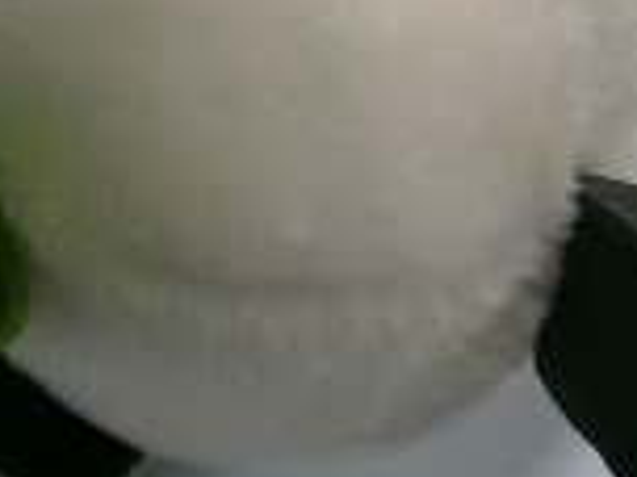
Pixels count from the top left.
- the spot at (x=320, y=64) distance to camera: 7.1 cm.
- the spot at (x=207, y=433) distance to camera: 9.3 cm.
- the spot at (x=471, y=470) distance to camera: 17.9 cm.
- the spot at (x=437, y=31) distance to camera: 8.4 cm.
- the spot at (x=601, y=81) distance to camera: 9.0 cm.
